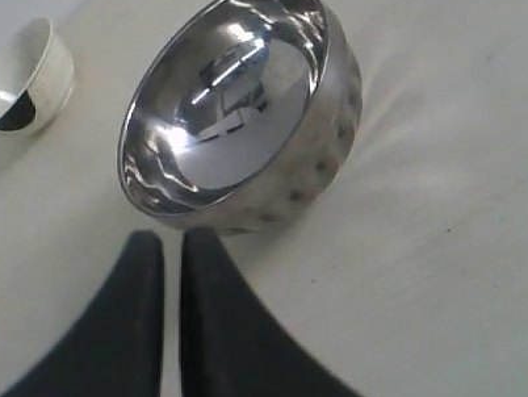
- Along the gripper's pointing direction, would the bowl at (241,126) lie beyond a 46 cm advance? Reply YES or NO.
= NO
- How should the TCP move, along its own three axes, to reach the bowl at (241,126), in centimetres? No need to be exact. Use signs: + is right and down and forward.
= [4, 6, 21]
